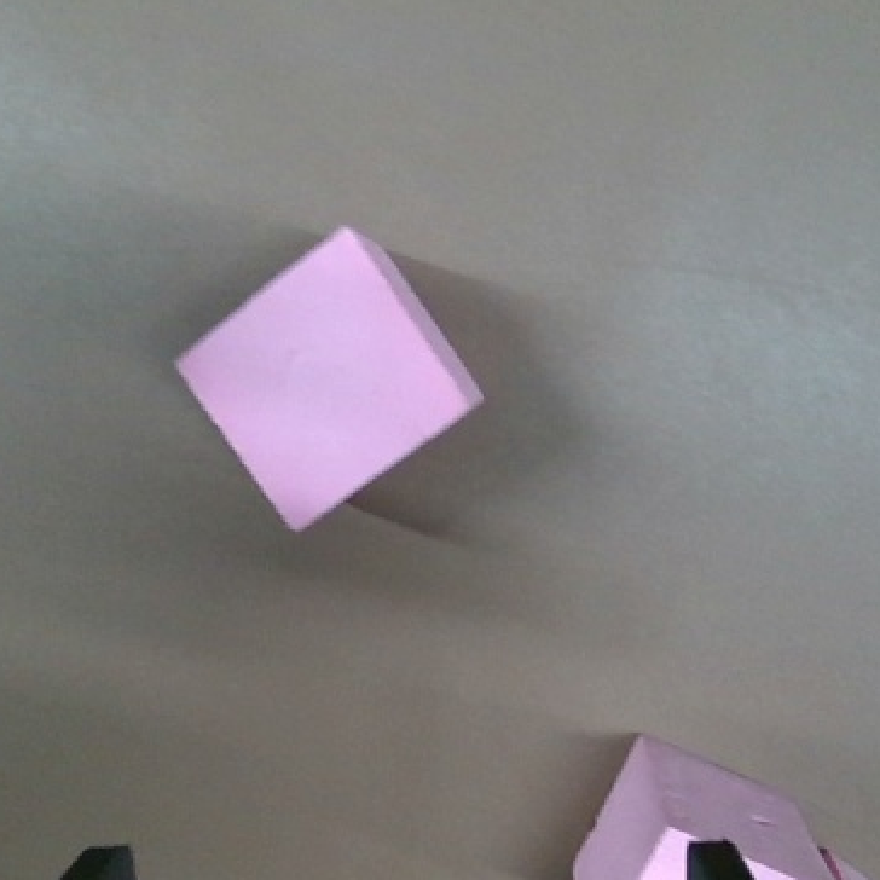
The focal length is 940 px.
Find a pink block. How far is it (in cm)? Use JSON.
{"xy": [332, 373], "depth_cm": 26.0}
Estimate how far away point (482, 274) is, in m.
0.31
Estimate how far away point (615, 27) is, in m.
0.29
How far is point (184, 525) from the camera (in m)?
0.34
